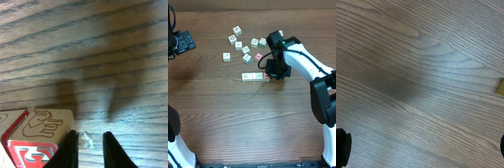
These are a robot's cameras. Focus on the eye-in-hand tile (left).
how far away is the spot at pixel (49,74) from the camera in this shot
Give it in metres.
0.098

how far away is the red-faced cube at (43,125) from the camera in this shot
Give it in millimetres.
92

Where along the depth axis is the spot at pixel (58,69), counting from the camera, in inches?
3.7

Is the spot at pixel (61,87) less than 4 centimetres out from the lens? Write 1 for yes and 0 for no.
0

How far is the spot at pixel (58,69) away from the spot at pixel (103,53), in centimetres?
2.9

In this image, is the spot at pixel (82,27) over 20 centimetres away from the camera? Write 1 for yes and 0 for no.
0

